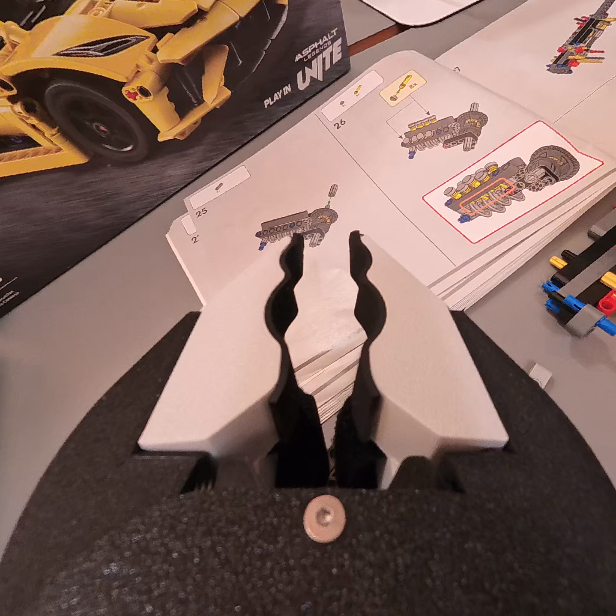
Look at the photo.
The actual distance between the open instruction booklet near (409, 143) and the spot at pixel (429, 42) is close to 15.8 centimeters.
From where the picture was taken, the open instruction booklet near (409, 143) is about 24.3 centimeters away.
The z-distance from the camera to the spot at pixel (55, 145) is 22.4 centimeters.
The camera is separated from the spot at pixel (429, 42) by 30.8 centimeters.
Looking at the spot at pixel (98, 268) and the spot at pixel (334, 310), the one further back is the spot at pixel (98, 268).
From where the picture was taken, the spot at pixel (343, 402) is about 18.6 centimeters away.
